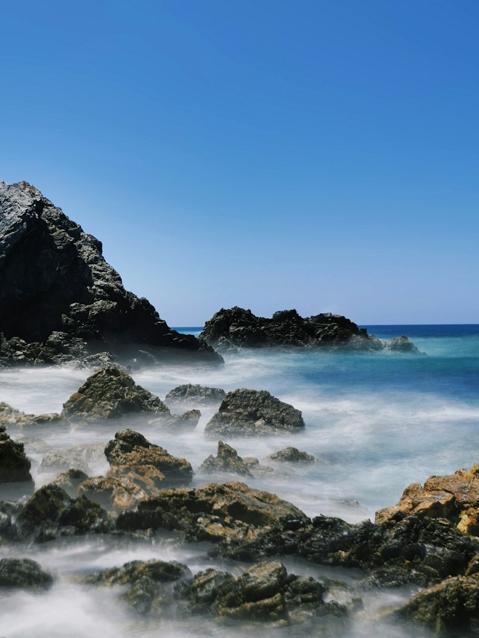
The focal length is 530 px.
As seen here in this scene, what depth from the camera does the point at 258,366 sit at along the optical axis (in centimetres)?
4073

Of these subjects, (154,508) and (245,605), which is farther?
(154,508)

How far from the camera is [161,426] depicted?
14.4 meters

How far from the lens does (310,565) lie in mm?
6100

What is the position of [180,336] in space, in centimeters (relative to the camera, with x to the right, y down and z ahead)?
(-423, 125, 3749)

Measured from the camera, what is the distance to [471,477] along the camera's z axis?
27.5 feet

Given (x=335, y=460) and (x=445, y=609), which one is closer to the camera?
(x=445, y=609)

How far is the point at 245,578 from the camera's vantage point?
5.31 meters

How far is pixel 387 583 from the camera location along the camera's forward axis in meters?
5.77

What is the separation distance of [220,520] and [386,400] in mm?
18677

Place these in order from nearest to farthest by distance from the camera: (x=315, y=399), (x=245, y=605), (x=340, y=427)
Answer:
(x=245, y=605) → (x=340, y=427) → (x=315, y=399)

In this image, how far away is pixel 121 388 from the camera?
49.3 feet

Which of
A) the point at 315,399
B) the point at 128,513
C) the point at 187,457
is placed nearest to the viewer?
the point at 128,513

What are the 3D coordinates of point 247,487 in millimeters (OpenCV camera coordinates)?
(122, 2689, 8553)

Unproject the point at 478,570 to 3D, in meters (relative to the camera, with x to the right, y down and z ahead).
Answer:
(2.53, 2.67, 5.83)

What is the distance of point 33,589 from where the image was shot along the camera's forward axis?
5372 millimetres

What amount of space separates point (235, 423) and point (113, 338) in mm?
19357

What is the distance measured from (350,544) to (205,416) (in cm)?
1111

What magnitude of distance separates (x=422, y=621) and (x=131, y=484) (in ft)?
14.7

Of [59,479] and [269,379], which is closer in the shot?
[59,479]

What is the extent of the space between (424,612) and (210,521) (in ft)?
8.99

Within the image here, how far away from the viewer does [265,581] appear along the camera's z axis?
206 inches

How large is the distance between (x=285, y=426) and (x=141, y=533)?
9093 millimetres
